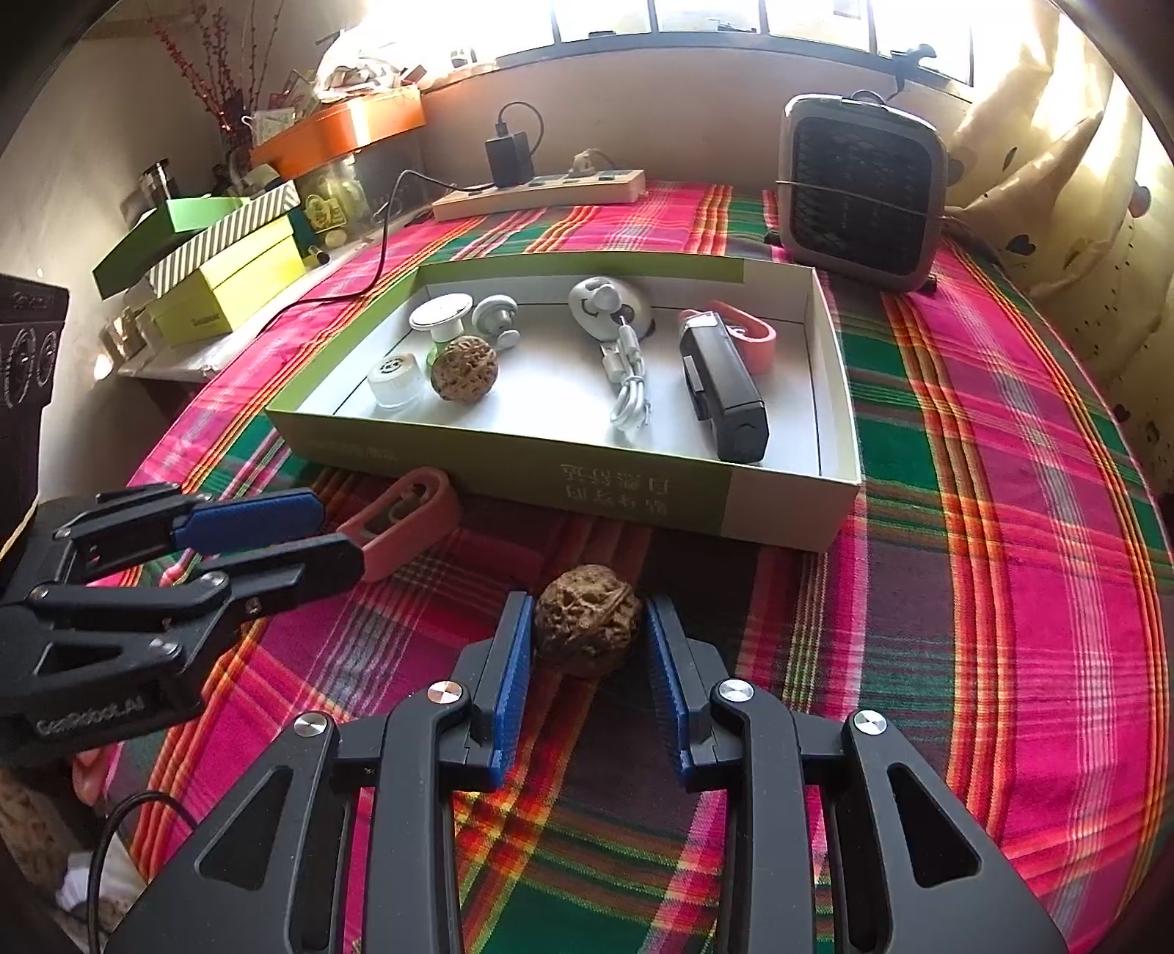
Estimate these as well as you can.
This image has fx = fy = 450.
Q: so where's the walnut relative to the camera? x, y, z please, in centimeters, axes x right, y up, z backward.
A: (0.0, -3.3, -10.7)
